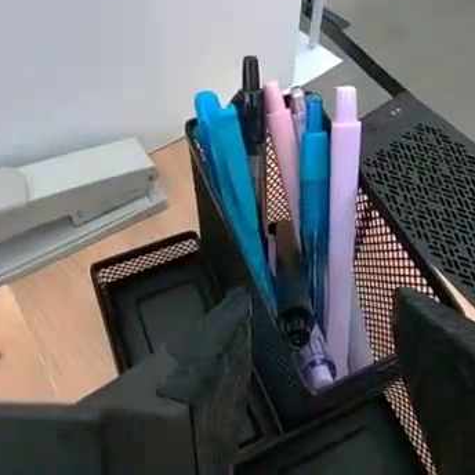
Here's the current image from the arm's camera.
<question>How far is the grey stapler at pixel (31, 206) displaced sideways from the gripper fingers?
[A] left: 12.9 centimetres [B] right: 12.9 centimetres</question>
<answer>A</answer>
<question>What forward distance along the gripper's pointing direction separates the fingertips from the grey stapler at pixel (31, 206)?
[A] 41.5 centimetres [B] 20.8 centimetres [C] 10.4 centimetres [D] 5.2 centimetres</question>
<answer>C</answer>
